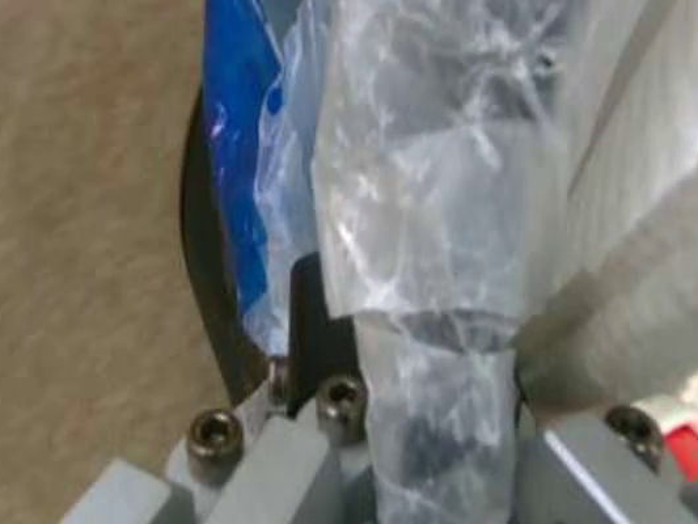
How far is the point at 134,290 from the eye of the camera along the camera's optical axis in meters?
0.35

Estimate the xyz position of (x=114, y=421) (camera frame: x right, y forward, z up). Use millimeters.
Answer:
(-124, 332, -63)

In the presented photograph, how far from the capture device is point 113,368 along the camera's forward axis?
33.6 centimetres

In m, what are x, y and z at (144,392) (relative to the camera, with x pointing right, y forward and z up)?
(-0.111, 0.341, -0.053)

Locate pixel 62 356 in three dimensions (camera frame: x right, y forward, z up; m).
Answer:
(-0.150, 0.325, -0.037)

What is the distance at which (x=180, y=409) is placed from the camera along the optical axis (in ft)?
1.14

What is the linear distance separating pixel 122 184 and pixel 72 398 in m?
0.09

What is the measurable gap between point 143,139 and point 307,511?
31.1 centimetres

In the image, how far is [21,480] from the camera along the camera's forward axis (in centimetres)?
30.8

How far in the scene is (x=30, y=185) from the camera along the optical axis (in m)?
0.33

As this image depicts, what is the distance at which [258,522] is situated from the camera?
74 mm

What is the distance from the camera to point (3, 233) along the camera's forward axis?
322 mm

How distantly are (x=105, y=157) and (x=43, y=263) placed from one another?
55mm

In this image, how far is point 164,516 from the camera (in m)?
0.08

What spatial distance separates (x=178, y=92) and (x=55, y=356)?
5.24 inches

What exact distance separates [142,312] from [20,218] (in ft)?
0.24

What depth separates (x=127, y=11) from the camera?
366mm
